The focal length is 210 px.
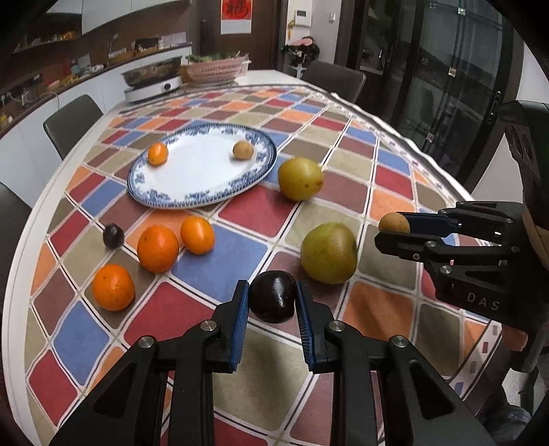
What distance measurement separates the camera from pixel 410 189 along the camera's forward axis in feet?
0.90

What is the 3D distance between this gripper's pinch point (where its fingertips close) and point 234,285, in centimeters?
5.0

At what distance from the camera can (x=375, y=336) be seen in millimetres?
143

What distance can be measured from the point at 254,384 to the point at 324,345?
0.280 ft

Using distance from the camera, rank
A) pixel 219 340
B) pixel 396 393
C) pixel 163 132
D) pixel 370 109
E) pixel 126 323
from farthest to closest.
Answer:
pixel 370 109 > pixel 163 132 > pixel 126 323 > pixel 219 340 > pixel 396 393

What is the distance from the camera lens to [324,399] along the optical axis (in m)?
0.11

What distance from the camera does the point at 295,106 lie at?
468 mm

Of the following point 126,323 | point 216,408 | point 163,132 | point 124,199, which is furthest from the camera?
point 163,132

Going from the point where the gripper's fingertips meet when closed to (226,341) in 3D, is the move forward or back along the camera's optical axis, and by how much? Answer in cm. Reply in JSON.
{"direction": "back", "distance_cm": 5.7}

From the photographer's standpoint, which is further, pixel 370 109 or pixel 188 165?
pixel 370 109

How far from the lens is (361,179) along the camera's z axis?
273 millimetres

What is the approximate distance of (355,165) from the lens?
0.30m

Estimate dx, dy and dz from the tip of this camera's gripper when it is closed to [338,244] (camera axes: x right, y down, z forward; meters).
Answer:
(0.048, -0.027, 0.016)

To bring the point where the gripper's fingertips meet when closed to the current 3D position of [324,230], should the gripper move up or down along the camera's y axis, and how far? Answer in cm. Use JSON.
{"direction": "up", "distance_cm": 3.7}

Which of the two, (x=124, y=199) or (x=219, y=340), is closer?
(x=219, y=340)

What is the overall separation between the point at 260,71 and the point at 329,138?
92.2 cm

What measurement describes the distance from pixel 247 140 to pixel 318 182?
0.16 meters

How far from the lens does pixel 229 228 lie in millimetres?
207

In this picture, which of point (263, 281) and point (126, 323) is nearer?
point (263, 281)

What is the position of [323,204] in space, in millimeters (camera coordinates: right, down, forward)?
(59, -33, 234)

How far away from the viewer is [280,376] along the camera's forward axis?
124mm

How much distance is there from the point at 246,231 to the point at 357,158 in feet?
0.76

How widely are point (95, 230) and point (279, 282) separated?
0.795ft

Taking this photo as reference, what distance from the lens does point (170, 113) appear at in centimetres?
43.7

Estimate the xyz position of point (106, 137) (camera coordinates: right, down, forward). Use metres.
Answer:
(-0.431, -0.248, 0.378)

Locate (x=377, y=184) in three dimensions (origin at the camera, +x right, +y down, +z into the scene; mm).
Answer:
(150, -70, 270)

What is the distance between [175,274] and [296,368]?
127 mm
